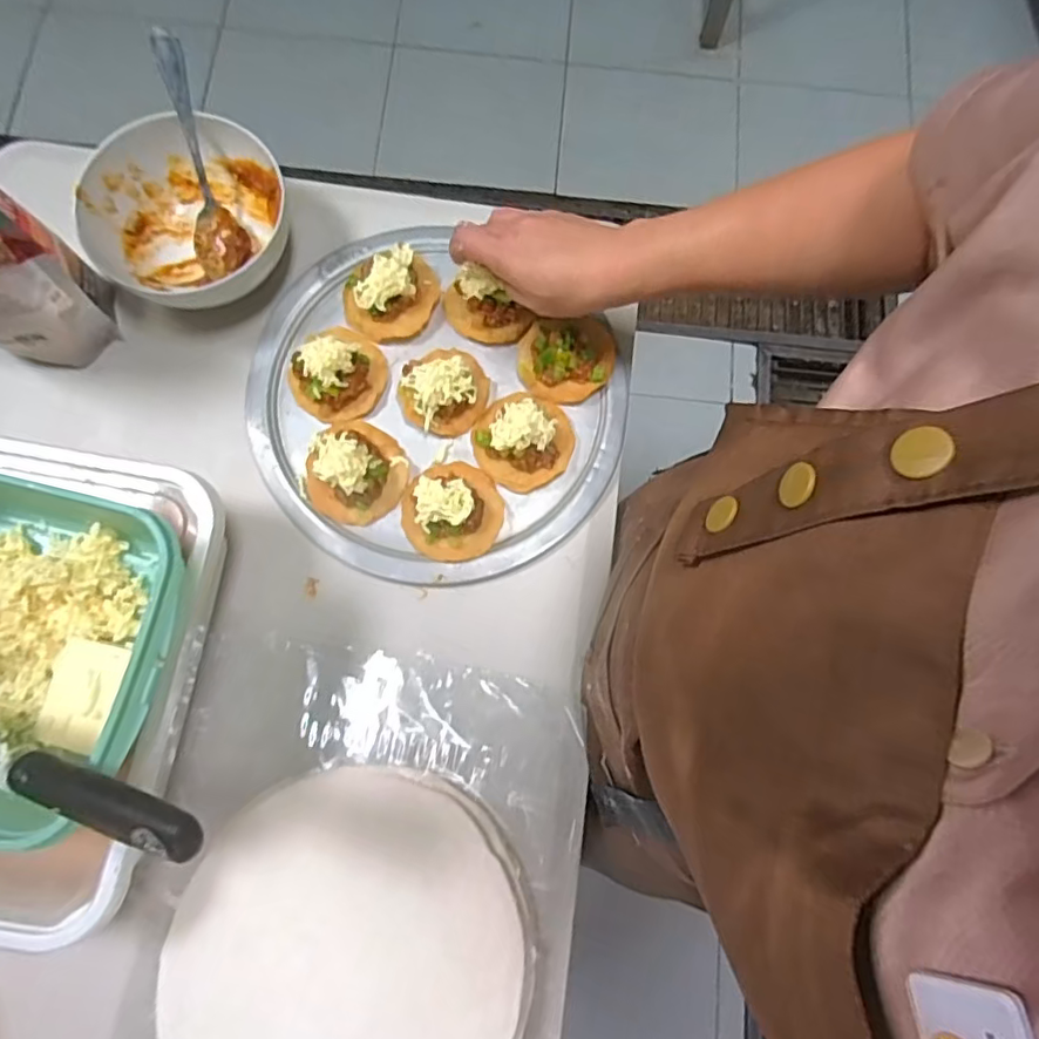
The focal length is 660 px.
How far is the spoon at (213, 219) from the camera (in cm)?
54.6
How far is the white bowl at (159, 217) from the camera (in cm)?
54.8
